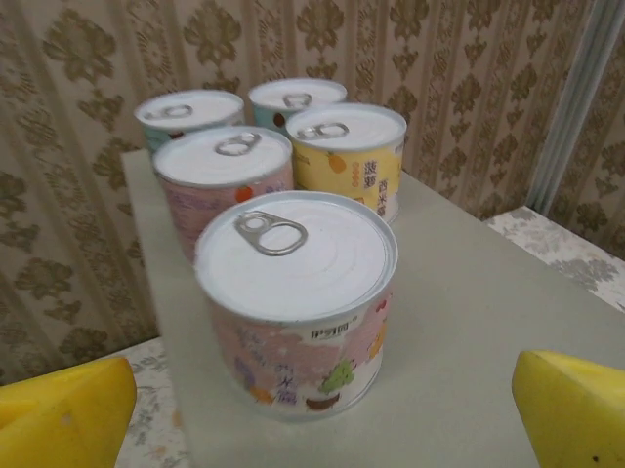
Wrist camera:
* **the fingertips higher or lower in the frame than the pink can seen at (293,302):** lower
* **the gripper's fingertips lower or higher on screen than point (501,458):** higher
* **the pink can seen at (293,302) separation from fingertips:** 0.031 m
